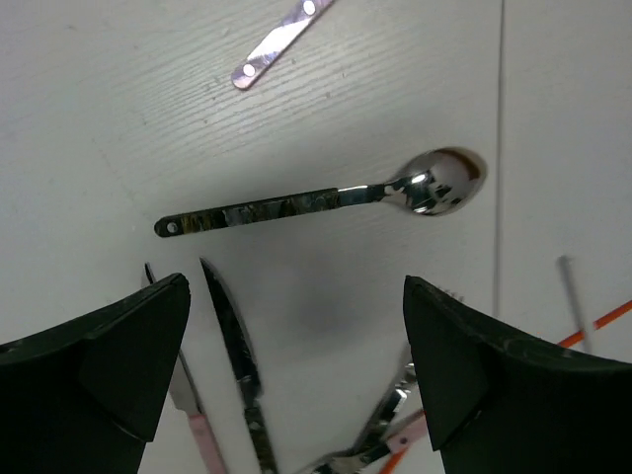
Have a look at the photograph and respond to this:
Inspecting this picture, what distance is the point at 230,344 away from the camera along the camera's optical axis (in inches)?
10.92

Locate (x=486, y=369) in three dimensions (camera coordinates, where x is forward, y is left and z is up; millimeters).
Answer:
(79, -36, -26)

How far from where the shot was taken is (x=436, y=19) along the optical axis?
0.783 ft

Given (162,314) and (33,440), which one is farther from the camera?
(162,314)

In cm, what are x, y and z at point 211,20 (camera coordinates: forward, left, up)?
(22.7, 5.7, 13.0)

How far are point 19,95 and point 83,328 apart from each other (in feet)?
0.692

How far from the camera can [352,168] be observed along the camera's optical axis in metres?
0.258

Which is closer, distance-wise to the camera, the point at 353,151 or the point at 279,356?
the point at 353,151

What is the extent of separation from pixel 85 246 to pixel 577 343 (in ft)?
1.235

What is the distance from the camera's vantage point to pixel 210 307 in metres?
0.274

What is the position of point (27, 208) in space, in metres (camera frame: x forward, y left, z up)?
(0.246, 0.180, 0.020)

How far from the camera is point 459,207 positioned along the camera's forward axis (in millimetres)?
271

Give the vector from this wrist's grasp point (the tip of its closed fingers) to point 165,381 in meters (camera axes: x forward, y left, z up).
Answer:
(-0.022, 0.042, -0.030)

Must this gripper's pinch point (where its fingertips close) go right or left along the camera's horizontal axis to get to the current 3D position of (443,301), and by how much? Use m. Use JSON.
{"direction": "right", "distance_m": 0.044}

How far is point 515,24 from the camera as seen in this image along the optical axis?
0.244 metres

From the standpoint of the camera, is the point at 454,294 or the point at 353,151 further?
the point at 454,294

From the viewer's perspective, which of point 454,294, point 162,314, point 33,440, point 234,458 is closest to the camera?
point 33,440

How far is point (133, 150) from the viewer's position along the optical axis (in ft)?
0.795

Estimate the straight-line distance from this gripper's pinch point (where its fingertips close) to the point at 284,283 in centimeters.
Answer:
12.6

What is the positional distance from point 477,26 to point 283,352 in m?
0.255

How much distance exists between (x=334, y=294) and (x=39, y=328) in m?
0.208

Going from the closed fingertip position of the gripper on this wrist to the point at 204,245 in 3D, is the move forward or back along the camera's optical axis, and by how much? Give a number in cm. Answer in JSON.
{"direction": "forward", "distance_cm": 11.3}

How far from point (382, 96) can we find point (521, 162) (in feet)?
0.360

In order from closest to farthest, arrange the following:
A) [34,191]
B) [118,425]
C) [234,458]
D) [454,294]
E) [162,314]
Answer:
1. [118,425]
2. [162,314]
3. [34,191]
4. [454,294]
5. [234,458]

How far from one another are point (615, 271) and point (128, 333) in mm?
345

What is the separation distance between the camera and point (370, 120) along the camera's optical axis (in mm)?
251

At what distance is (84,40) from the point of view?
224mm
